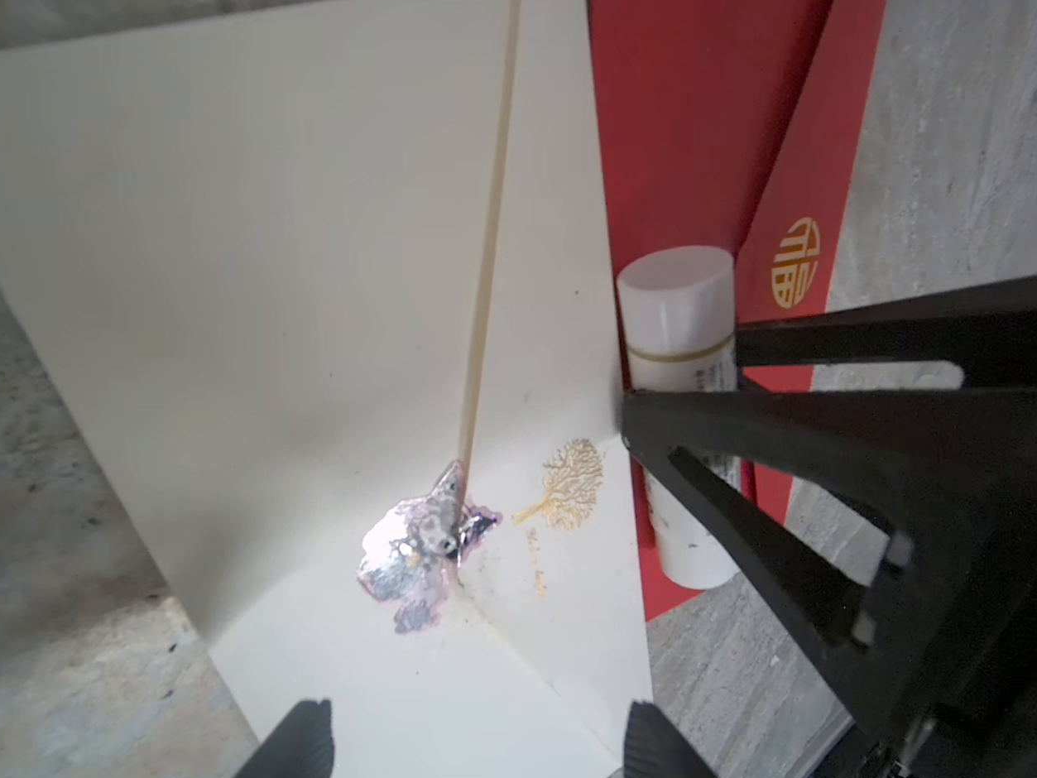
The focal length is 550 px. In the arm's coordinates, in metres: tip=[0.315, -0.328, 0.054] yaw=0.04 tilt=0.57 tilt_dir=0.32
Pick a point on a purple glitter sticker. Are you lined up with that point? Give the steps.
Purple glitter sticker: at (434, 527)
Where the gripper would land: (380, 594)
Error right in the image ≈ 0.014 m
Error up in the image ≈ 0.012 m
Image right, in the arm's axes = (cos(yaw), sin(yaw)) = (cos(0.04), sin(0.04)) = (0.999, 0.040)
Image up, in the arm's axes = (-sin(yaw), cos(yaw)) = (-0.040, 0.999)
Move = error right × image right + error up × image up = 0.014 × (0.999, 0.040) + 0.012 × (-0.040, 0.999) = (0.014, 0.013) m
Target = tip + move = (0.315, -0.328) + (0.014, 0.013) = (0.329, -0.315) m
Distance to move = √(0.014² + 0.013²) = 0.019 m
Lined up (within 0.02 m)? 0.019 < 0.02, so yes
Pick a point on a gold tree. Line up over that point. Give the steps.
Gold tree: at (571, 478)
Where the gripper would land: (380, 594)
Error right in the image ≈ 0.053 m
Error up in the image ≈ 0.016 m
Image right, in the arm's axes = (cos(yaw), sin(yaw)) = (cos(0.04), sin(0.04)) = (0.999, 0.040)
Image up, in the arm's axes = (-sin(yaw), cos(yaw)) = (-0.040, 0.999)
Move = error right × image right + error up × image up = 0.053 × (0.999, 0.040) + 0.016 × (-0.040, 0.999) = (0.052, 0.018) m
Target = tip + move = (0.315, -0.328) + (0.052, 0.018) = (0.367, -0.310) m
Distance to move = √(0.052² + 0.018²) = 0.055 m
Already lined up (within 0.02 m)? 0.055 ≥ 0.02, so no
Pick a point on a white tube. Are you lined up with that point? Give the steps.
White tube: at (676, 285)
Where the gripper would land: (380, 594)
Error right in the image ≈ 0.065 m
Error up in the image ≈ 0.063 m
Image right, in the arm's axes = (cos(yaw), sin(yaw)) = (cos(0.04), sin(0.04)) = (0.999, 0.040)
Image up, in the arm's axes = (-sin(yaw), cos(yaw)) = (-0.040, 0.999)
Move = error right × image right + error up × image up = 0.065 × (0.999, 0.040) + 0.063 × (-0.040, 0.999) = (0.062, 0.066) m
Target = tip + move = (0.315, -0.328) + (0.062, 0.066) = (0.377, -0.262) m
Distance to move = √(0.062² + 0.066²) = 0.091 m
Lined up (within 0.02 m)? 0.091 ≥ 0.02, so no
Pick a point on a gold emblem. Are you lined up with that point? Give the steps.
Gold emblem: at (798, 255)
Where the gripper would land: (380, 594)
Error right in the image ≈ 0.140 m
Error up in the image ≈ 0.066 m
Image right, in the arm's axes = (cos(yaw), sin(yaw)) = (cos(0.04), sin(0.04)) = (0.999, 0.040)
Image up, in the arm's axes = (-sin(yaw), cos(yaw)) = (-0.040, 0.999)
Move = error right × image right + error up × image up = 0.140 × (0.999, 0.040) + 0.066 × (-0.040, 0.999) = (0.137, 0.072) m
Target = tip + move = (0.315, -0.328) + (0.137, 0.072) = (0.452, -0.256) m
Distance to move = √(0.137² + 0.072²) = 0.155 m
Lined up (within 0.02 m)? 0.155 ≥ 0.02, so no
